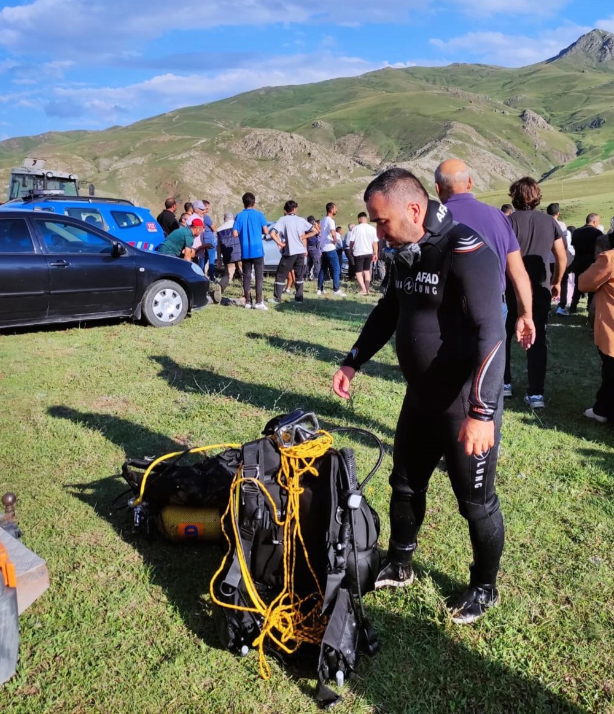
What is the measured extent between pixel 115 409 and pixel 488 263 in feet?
13.4

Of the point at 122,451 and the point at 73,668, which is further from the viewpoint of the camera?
the point at 122,451

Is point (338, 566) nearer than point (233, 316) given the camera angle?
Yes

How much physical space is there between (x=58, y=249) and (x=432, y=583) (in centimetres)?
689

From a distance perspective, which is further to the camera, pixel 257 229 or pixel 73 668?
pixel 257 229

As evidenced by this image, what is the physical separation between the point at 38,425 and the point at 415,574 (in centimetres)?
345

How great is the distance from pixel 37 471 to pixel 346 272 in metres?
15.0

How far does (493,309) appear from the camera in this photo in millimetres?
2402

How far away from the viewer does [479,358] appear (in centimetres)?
241

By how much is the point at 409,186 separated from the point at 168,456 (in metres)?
2.16

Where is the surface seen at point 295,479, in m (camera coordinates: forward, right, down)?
(2.71, -0.05, 0.56)

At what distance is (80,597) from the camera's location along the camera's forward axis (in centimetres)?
299

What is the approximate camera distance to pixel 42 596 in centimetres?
298

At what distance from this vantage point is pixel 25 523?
360 centimetres

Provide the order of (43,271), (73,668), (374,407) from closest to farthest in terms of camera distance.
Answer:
(73,668)
(374,407)
(43,271)

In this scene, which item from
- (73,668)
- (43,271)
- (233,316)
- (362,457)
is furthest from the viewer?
(233,316)

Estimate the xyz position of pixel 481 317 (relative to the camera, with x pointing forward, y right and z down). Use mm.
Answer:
(2395, 702, -161)

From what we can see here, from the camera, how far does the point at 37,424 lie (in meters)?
5.07

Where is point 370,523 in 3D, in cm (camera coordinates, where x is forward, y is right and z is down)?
(282, 30, 79)

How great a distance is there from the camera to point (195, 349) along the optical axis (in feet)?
25.5

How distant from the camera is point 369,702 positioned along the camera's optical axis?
243 centimetres

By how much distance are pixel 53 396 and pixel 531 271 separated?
487 centimetres

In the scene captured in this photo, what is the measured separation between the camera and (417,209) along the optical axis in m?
2.48
